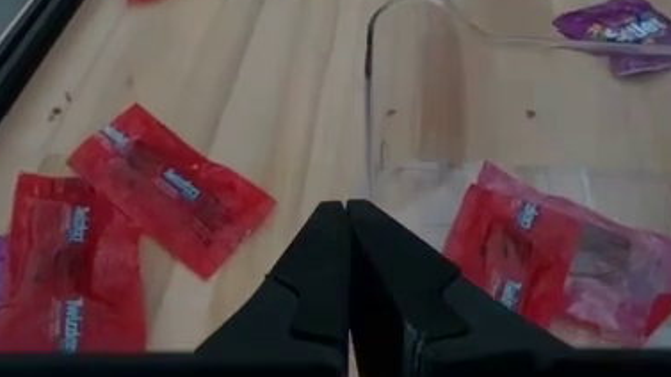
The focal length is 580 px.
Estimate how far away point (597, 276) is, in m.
0.271
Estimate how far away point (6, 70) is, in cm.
35.5
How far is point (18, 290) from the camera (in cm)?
25.4
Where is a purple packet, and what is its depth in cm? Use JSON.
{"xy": [618, 22], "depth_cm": 40.2}
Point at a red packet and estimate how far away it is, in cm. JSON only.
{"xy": [194, 203], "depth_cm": 29.9}
